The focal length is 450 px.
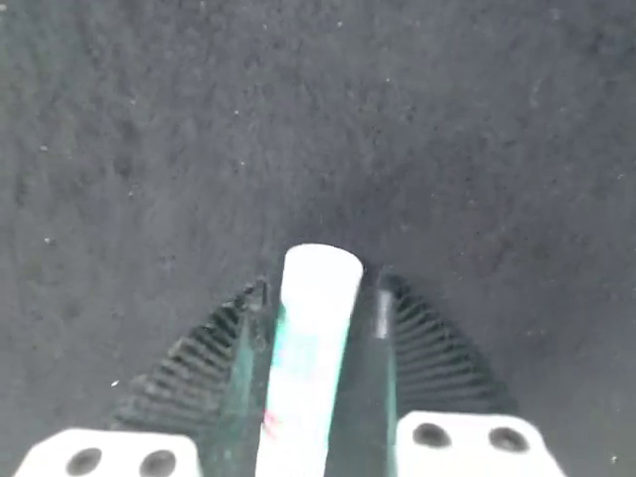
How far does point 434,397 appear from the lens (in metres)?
0.087

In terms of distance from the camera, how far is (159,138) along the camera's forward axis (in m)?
0.120

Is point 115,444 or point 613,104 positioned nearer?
point 115,444

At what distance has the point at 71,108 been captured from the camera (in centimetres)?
11.6

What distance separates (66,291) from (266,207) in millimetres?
65

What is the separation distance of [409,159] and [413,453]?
77 mm

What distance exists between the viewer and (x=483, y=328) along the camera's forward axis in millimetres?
145

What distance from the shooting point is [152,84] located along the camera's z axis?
0.377 feet

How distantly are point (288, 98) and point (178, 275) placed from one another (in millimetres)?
61

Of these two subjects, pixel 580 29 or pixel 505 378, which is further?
pixel 505 378

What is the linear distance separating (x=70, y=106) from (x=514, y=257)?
0.427 ft

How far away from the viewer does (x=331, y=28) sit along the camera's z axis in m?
0.111

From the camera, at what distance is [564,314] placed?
143 mm

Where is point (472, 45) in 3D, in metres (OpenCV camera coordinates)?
(0.040, -0.048, 0.114)

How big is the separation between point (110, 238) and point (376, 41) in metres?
0.090

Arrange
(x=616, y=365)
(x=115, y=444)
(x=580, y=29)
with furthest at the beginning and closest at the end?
(x=616, y=365)
(x=580, y=29)
(x=115, y=444)

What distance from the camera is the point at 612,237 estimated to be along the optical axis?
134mm

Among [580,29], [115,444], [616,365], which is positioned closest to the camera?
[115,444]

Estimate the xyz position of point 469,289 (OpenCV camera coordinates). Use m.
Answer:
(0.048, 0.017, 0.139)

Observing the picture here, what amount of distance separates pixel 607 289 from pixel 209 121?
0.426ft

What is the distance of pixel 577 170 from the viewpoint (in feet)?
0.414

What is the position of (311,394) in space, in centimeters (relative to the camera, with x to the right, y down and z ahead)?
(0.0, 4.4, 12.5)
